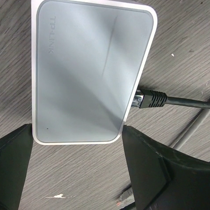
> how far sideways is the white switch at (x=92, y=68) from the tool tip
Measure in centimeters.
1.0 right
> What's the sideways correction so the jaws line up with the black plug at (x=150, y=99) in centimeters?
5.7 right
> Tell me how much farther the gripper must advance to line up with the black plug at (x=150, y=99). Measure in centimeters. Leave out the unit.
1.5
